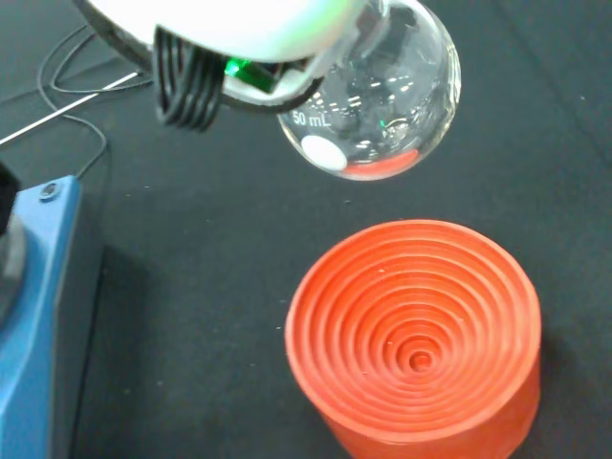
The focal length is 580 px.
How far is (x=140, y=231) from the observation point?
0.375 metres

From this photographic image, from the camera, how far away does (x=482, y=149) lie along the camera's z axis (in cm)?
34.0

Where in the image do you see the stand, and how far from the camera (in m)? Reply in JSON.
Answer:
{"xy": [416, 344], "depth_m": 0.258}

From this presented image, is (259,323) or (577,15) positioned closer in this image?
(259,323)

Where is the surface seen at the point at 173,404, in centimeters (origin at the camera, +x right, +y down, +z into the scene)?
(-6.6, 8.5, 28.7)

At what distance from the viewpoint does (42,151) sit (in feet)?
1.522

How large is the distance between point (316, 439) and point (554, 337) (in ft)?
0.372

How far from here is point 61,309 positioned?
290 millimetres

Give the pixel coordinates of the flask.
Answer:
(378,100)

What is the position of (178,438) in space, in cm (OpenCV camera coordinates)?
(-6.1, 9.7, 27.4)

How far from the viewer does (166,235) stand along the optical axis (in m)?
0.366

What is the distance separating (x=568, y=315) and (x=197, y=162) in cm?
25.5

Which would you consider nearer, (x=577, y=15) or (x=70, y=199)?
(x=70, y=199)

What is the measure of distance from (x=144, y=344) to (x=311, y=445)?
112mm

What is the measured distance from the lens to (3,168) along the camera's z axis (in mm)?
252

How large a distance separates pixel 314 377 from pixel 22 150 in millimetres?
360

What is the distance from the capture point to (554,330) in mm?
260

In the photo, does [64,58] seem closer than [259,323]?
No

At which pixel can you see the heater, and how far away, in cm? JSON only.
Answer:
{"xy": [38, 315], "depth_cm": 27.2}

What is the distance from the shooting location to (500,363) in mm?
217
